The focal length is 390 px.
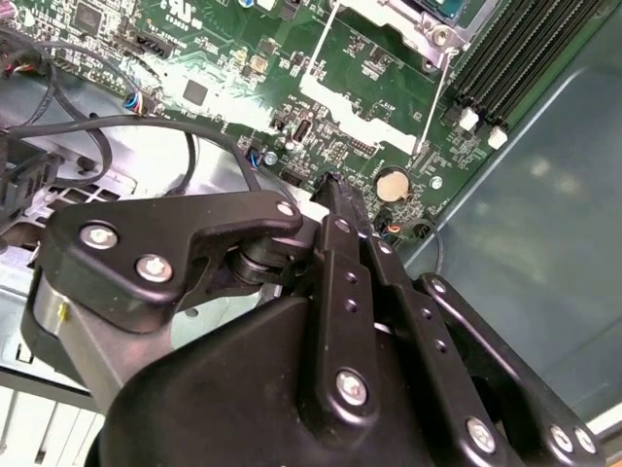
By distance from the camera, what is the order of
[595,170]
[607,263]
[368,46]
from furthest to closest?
[368,46] → [595,170] → [607,263]

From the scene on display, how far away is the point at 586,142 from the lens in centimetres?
17.2

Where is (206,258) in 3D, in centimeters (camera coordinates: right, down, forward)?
(-2.6, 0.7, 9.8)

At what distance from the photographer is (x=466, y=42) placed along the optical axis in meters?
0.191

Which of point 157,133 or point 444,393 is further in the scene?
point 157,133

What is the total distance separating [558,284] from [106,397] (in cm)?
16.4

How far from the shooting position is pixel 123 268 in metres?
0.070

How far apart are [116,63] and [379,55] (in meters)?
0.136

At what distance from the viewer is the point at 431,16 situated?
18.3 cm

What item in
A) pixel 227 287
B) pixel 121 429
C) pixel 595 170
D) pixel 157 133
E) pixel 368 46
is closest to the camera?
pixel 121 429

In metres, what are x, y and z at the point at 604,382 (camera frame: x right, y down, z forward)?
(0.096, 0.050, 0.124)

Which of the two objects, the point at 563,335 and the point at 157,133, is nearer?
the point at 563,335

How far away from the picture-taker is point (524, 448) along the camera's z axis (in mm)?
83

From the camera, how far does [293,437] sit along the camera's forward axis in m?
0.061

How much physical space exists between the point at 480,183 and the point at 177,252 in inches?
7.82

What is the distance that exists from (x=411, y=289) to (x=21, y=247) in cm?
18.1

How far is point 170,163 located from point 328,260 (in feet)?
0.578

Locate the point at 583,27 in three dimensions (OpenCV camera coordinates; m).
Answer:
(0.137, -0.101, 0.190)

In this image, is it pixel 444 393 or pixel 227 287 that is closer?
pixel 444 393

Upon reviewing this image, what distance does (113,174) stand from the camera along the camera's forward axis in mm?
247

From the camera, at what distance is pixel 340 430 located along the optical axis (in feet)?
0.198

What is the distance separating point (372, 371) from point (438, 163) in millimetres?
184

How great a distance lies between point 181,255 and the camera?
80 millimetres
